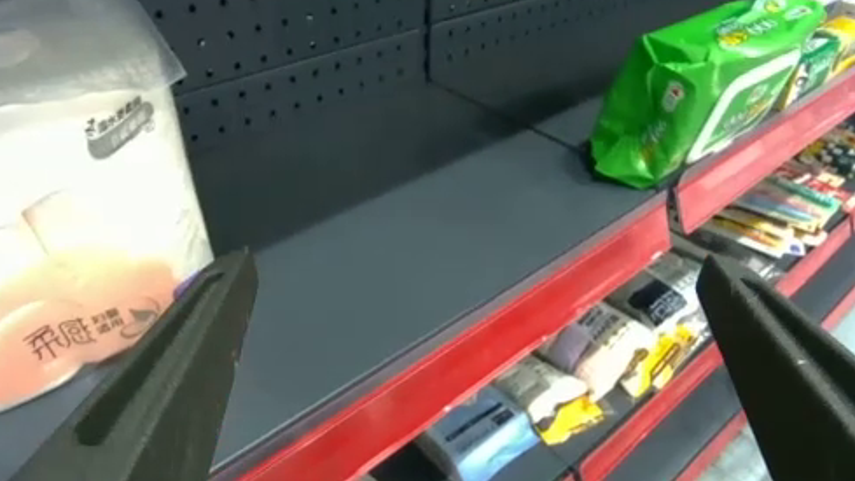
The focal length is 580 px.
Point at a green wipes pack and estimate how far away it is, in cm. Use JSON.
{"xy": [719, 79], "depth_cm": 39.4}
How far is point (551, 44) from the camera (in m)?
0.705
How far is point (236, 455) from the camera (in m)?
0.296
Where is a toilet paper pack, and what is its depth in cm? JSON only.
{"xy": [30, 237], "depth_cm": 27.8}
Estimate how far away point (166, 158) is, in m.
0.300
